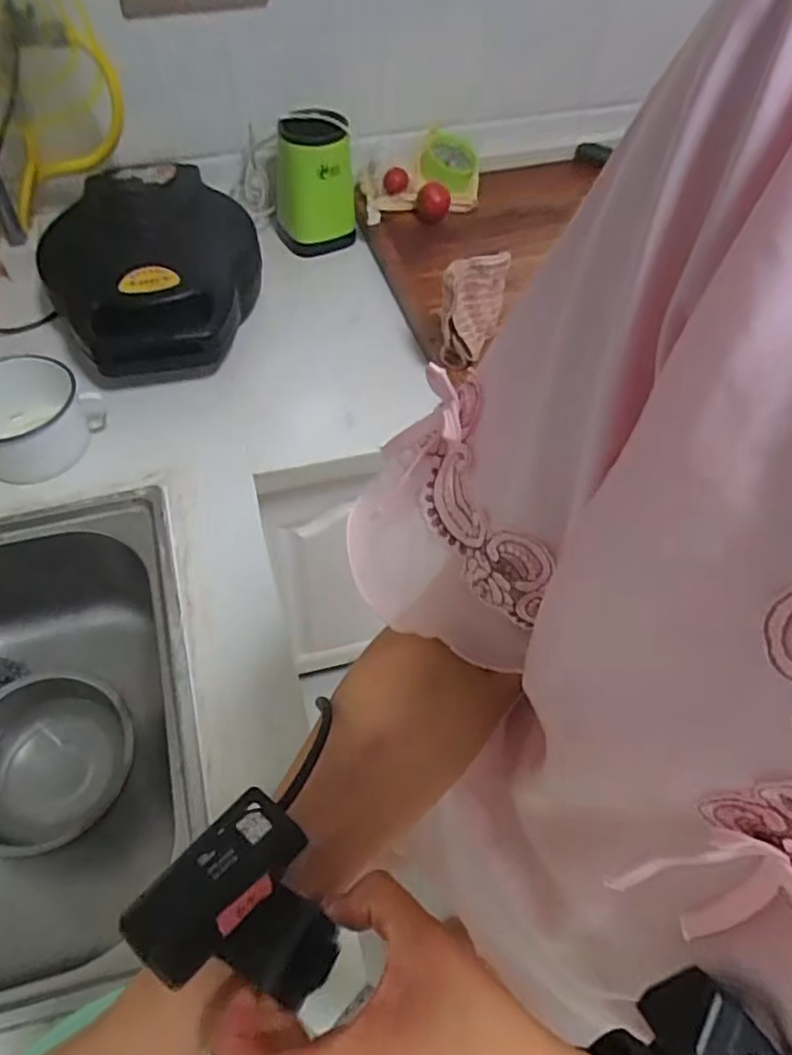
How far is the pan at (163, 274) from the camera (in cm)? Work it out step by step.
Edge pixels: (37, 271), (262, 271)
Physical size ≈ 32.2 cm
Size in the image = 262 − 37 = 225 px
Focal length ≈ 640 px
Distance from the camera = focal length × physical size ÷ size in the image = 640 × 32.2 ÷ 225 = 91.6 cm
